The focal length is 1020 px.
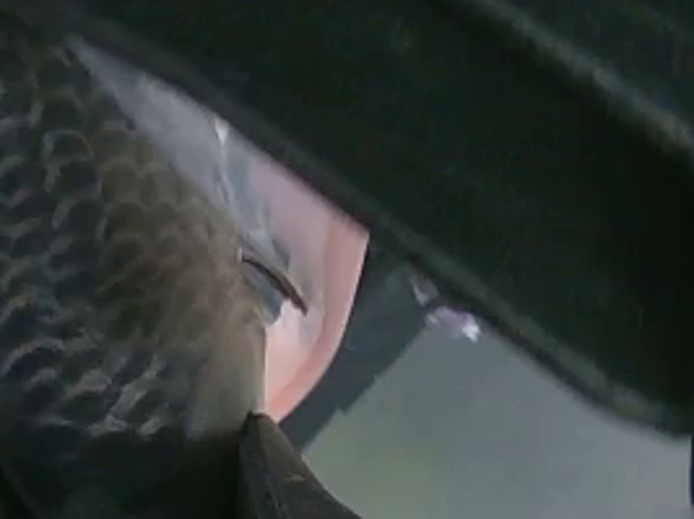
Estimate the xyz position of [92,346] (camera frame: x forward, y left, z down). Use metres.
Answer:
(0.108, 0.028, 0.009)

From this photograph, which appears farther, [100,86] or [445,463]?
[445,463]

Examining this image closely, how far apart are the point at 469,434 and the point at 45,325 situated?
18.84 inches

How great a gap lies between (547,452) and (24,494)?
1.774ft

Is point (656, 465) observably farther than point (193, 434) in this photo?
Yes

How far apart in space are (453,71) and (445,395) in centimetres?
47.0

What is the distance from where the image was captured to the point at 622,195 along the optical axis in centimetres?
8.7

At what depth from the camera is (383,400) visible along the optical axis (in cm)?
50.7

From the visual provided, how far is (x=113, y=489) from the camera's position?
114 millimetres

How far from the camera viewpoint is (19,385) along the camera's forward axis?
106 millimetres

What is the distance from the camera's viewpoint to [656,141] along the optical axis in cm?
8.3

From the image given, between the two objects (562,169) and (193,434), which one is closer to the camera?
(562,169)

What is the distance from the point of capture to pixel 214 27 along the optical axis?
0.284ft

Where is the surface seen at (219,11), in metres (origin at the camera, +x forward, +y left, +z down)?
(0.085, 0.011, -0.021)

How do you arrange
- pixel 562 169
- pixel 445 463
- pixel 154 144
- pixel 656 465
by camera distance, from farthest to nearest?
pixel 656 465, pixel 445 463, pixel 154 144, pixel 562 169

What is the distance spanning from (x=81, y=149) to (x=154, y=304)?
0.019 m

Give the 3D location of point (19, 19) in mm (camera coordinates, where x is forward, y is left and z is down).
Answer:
(97, 32, -24)

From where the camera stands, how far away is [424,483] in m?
0.545

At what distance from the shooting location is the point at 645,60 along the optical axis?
7.5 centimetres

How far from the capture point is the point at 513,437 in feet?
1.955

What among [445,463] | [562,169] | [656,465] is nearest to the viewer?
[562,169]

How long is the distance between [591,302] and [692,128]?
0.76 inches
